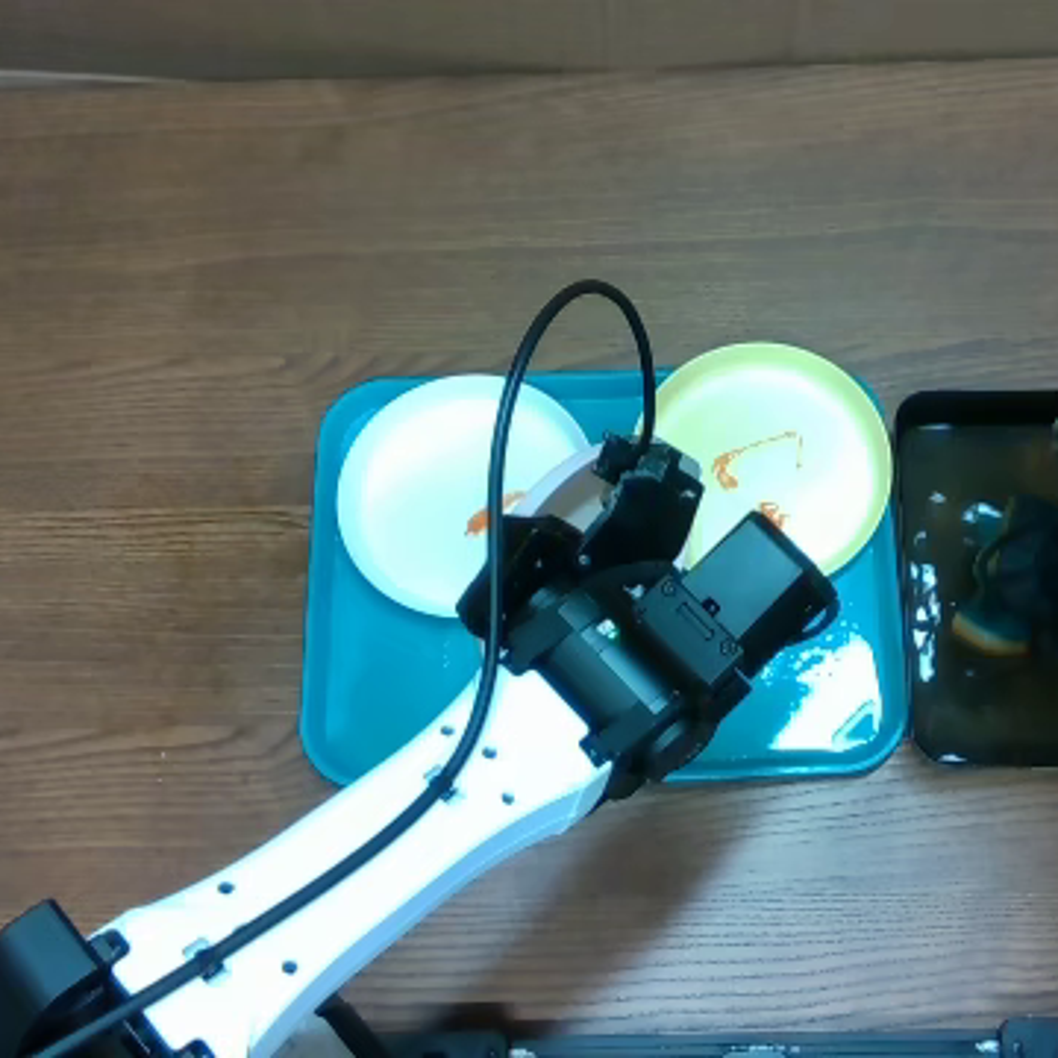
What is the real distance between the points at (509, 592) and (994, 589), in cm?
29.5
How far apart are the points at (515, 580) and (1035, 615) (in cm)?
31.7
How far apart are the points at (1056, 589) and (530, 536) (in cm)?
31.6
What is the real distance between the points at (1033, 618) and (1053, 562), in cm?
3.7
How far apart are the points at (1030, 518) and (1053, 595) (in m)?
0.048
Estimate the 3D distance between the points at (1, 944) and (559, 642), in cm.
21.3
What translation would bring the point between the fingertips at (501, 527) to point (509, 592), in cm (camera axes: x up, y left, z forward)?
-3.2, -1.6, -10.0
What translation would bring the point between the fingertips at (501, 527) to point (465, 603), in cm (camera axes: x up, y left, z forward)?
-3.8, 0.6, -9.9
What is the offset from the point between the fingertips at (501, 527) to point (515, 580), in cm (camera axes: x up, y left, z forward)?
-2.6, -1.9, -10.1
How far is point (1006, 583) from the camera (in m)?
0.780
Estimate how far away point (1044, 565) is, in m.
0.780
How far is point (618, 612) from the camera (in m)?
0.535
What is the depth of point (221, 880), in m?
0.438
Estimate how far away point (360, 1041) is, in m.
0.691
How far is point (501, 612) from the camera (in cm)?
66.1
